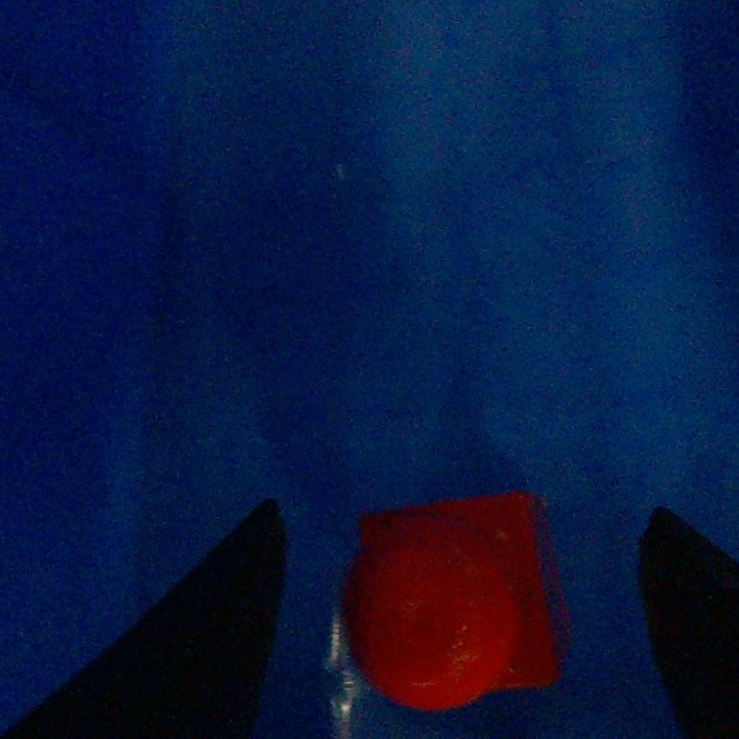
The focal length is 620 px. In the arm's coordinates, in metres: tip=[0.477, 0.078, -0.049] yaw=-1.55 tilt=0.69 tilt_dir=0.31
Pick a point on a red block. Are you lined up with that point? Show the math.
Red block: at (448, 608)
Where the gripper would land, going straight down: (460, 520)
Offset right in the image ≈ 0.000 m
Offset up in the image ≈ -0.011 m
Image right, in the arm's axes = (cos(yaw), sin(yaw)) = (cos(-1.55), sin(-1.55)) = (0.021, -1.000)
Image up, in the arm's axes = (-sin(yaw), cos(yaw)) = (1.000, 0.021)
Move = offset right × image right + offset up × image up = 0.000 × (0.021, -1.000) + (-0.011) × (1.000, 0.021) = (-0.011, 0.000) m
Goal = tip + move = (0.477, 0.078) + (-0.011, 0.000) = (0.466, 0.078) m
Distance to move = √((-0.011)² + 0.000²) = 0.011 m
Lined up (within 0.02 m)? 0.011 < 0.02, so yes
